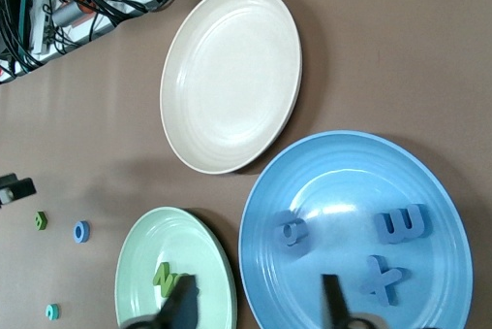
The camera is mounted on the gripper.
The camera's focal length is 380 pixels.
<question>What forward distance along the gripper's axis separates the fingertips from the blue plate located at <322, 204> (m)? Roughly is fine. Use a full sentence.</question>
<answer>Counting only the direction the gripper points, the blue plate located at <322, 204> is ahead of the jaw tips by 0.16 meters.</answer>
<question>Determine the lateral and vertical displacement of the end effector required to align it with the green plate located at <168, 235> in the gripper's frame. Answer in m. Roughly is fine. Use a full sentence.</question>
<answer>To center the green plate located at <168, 235> on the tool axis, the gripper moves 0.12 meters left and 0.07 meters down.</answer>
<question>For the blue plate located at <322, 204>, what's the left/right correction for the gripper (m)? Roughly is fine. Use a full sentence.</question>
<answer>Measured left/right from the fingertips, the blue plate located at <322, 204> sits 0.05 meters right.</answer>
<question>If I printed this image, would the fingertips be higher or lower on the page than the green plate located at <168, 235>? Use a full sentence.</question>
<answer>The fingertips are lower in the image.</answer>
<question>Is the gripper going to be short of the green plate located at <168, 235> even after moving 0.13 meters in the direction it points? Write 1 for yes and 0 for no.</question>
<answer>1</answer>
